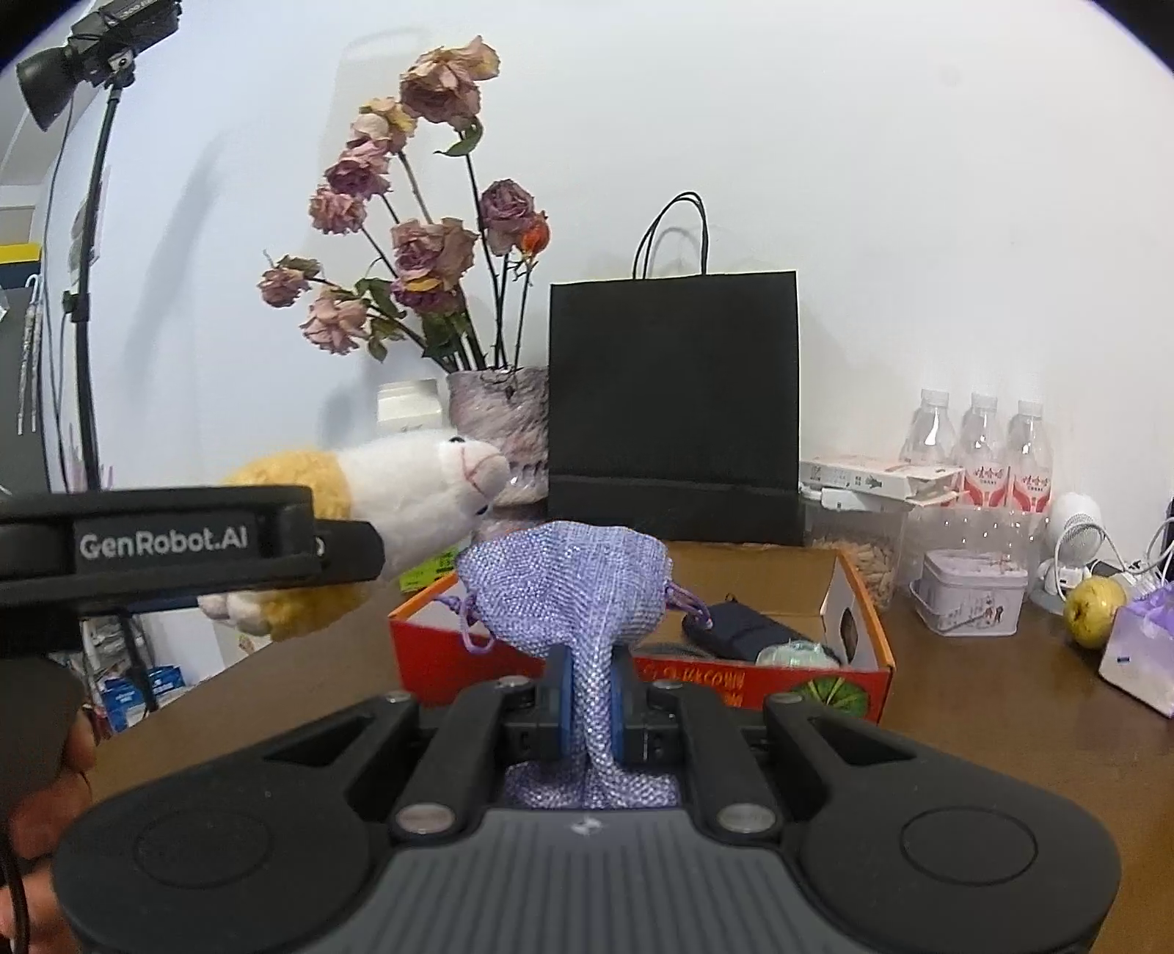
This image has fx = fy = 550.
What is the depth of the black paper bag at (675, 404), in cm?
53.1
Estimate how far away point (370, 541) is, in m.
0.157
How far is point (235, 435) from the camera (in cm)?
89.6
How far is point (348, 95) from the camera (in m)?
0.629
